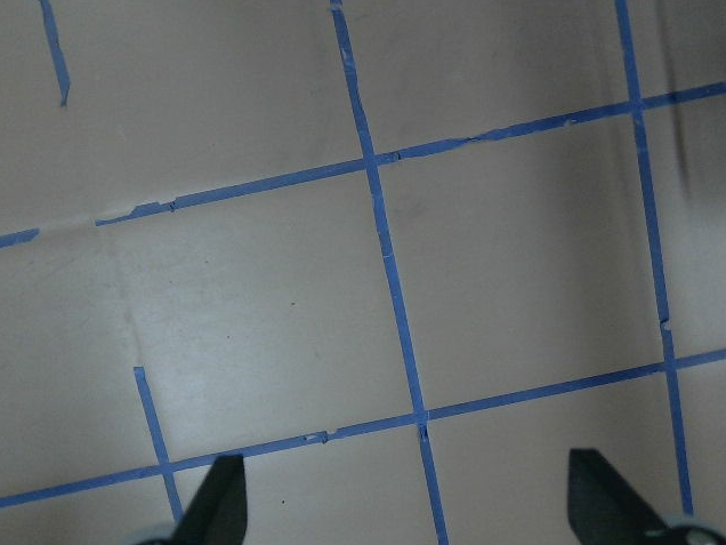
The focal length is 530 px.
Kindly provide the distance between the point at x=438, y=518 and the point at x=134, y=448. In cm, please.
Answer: 29.8 centimeters
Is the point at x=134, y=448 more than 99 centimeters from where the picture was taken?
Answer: No
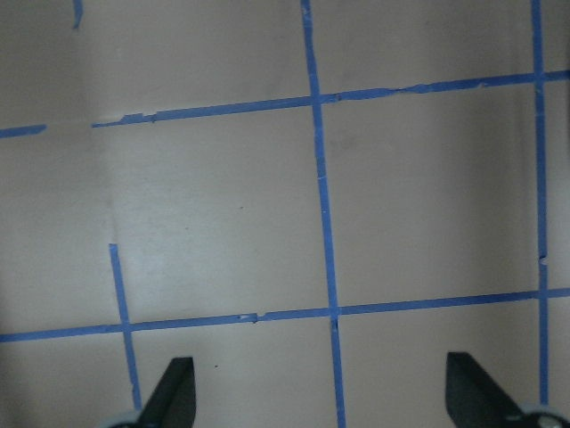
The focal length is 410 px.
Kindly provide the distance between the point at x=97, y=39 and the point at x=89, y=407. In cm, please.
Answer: 43.2 centimeters
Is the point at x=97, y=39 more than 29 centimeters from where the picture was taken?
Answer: Yes
